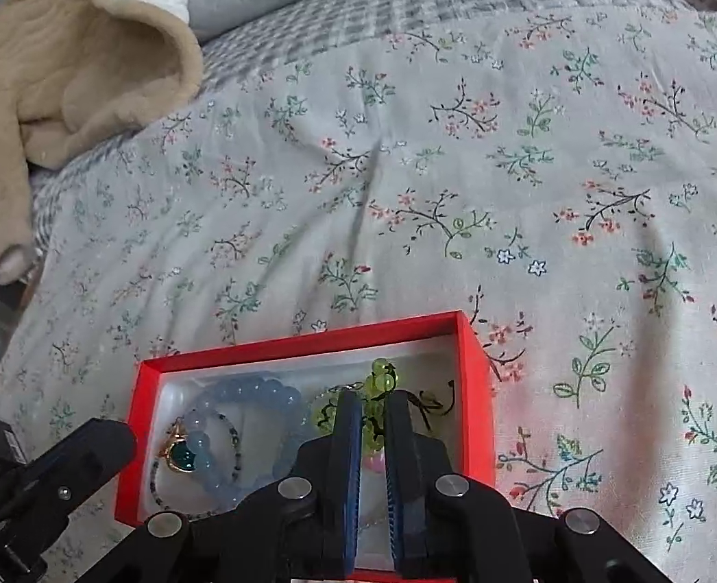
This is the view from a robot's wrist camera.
I'm trying to figure out if the spot at <119, 453> or the spot at <662, 293> is closer to the camera. Which? Reply in plain English.
Answer:
Should be the spot at <119, 453>.
How do the spot at <539, 411> and the spot at <58, 185> compare, which is closer to the camera? Reply in plain English.
Answer:
The spot at <539, 411> is nearer the lens.
how far away is the spot at <662, 293> from the spot at <618, 420>
Answer in inches. Reply in plain English.
Answer:
2.5 inches
How far does the spot at <618, 420> lie from the point of view of this shot? Answer in inches. Reply in plain English.
Answer:
That's 5.9 inches.
Which is closer to where the photo was taken from, the spot at <192, 549> or the spot at <236, 160>? Reply in plain English.
Answer:
The spot at <192, 549>.
Any idea how far the spot at <58, 185> is from the spot at <119, 453>? Answer in inches. Reply in plain English.
Answer:
approx 27.3 inches
